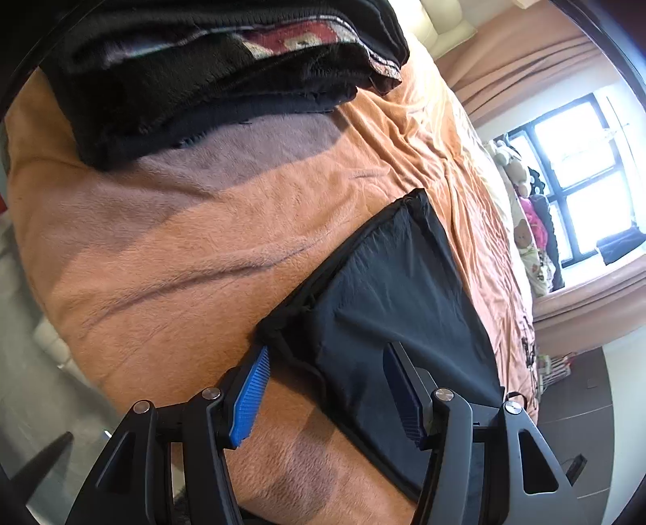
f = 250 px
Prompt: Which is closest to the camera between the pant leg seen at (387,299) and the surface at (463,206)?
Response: The pant leg seen at (387,299) is closest.

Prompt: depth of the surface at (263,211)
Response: Looks like 0.139 m.

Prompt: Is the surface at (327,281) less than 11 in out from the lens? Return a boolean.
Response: true

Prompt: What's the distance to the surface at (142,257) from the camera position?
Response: Its depth is about 0.083 m.

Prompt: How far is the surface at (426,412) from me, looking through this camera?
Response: Depth: 0.067 m.

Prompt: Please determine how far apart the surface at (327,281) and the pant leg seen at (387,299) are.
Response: It's about 0.060 m.

